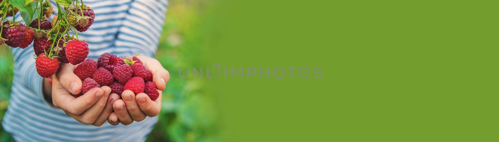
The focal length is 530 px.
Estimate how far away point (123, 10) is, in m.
0.649
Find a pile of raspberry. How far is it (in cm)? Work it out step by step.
Location: (116, 76)
Edges: (75, 68), (154, 83)
Span in the image = sqrt((154 - 75)**2 + (83 - 68)**2) = 80 px
Actual span ~ 8.3 cm
Distance = focal length * actual span / span in the image = 530 * 8.3 / 80 = 55.0 cm
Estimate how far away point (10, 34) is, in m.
0.426
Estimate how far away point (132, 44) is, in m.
0.642
